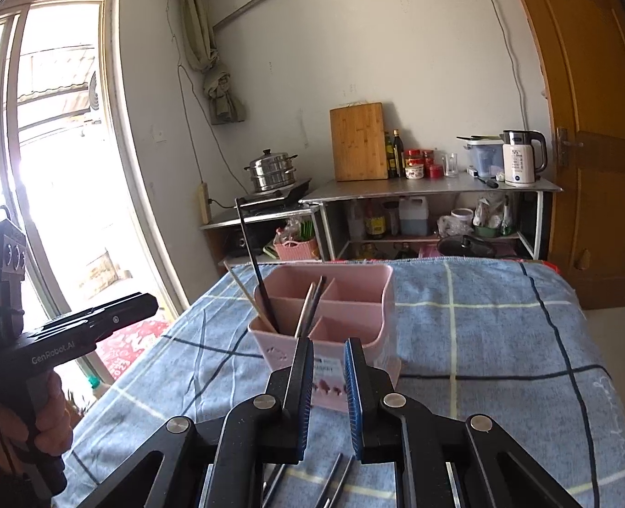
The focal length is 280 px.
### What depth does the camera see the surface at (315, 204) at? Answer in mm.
About 1296 mm.

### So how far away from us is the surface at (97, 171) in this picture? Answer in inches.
About 97.4 in.

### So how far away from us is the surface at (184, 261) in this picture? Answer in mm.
About 1460 mm.

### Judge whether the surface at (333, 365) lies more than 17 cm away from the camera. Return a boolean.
True

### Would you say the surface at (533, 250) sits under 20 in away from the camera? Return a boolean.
False

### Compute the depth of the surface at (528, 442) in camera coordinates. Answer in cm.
About 16.7 cm.

